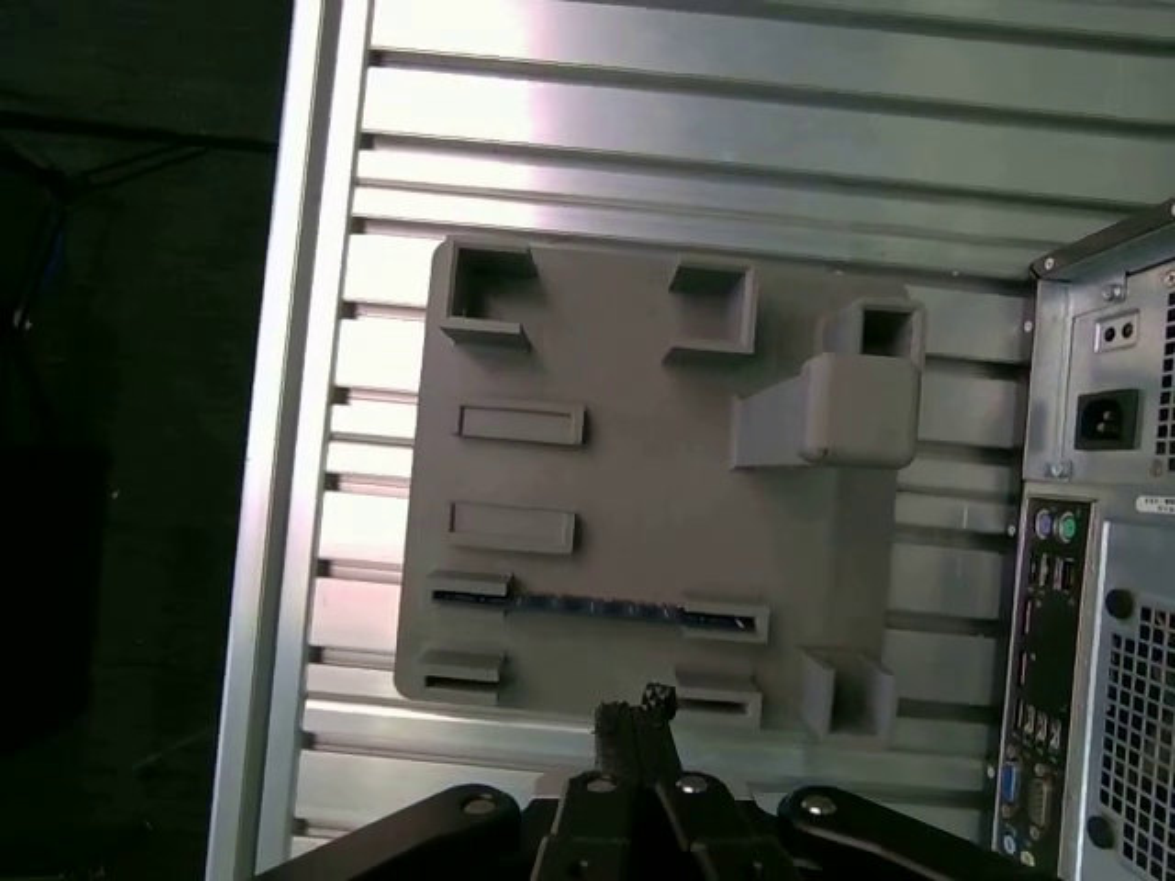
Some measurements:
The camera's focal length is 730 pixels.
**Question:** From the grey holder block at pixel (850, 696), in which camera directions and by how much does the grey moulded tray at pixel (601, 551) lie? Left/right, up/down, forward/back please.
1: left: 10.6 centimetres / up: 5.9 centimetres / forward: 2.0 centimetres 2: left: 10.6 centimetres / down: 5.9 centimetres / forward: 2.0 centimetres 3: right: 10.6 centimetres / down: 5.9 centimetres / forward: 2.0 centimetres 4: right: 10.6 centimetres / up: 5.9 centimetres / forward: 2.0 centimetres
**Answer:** 1

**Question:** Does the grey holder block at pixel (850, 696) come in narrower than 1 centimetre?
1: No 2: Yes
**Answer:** 1

